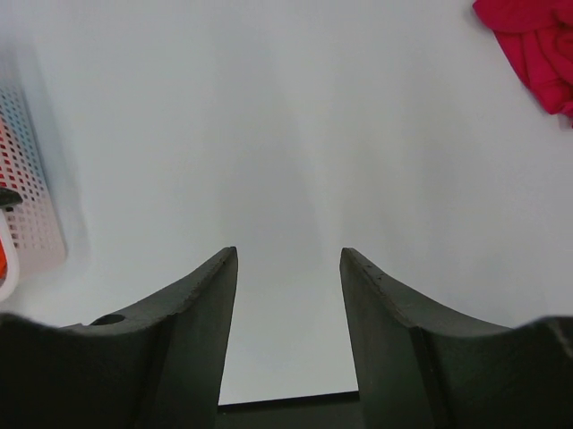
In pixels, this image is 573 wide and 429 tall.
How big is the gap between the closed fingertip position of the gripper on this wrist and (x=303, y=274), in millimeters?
252

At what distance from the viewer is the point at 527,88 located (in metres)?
0.35

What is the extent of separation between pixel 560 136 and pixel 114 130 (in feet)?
1.70

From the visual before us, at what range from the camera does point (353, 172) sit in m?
0.39

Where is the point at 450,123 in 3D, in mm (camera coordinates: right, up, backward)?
(169, 98, -366)

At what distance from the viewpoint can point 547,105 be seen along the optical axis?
335mm

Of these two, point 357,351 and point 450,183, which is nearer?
point 357,351

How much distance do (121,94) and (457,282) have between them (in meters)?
0.47

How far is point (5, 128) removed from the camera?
0.41 meters

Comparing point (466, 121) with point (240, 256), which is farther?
point (240, 256)

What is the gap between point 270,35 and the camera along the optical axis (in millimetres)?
418

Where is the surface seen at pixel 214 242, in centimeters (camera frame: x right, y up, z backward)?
(-9.2, -3.1, -42.3)

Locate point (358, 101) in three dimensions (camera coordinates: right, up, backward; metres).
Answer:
(0.076, 0.129, -0.390)

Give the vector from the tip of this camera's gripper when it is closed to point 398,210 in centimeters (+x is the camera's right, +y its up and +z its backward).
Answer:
(11.7, 2.4, -22.5)

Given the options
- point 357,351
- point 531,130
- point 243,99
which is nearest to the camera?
point 357,351

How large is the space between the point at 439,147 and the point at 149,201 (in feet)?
1.15

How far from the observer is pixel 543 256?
34.2cm

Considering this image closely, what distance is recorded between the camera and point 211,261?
0.12 m

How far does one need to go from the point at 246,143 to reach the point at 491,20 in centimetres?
28.6

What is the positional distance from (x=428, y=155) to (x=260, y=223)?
19.9cm

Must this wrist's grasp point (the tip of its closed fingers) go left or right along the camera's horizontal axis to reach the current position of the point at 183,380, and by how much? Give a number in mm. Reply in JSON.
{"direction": "left", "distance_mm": 23}

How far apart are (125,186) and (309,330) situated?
296 millimetres

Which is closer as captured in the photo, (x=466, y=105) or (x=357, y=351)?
(x=357, y=351)

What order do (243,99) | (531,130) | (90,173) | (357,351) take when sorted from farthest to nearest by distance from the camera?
(90,173), (243,99), (531,130), (357,351)

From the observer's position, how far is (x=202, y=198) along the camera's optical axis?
16.87 inches

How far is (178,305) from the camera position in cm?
8.6

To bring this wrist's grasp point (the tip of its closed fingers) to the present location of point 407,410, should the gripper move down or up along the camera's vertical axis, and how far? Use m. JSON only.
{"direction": "down", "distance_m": 0.023}
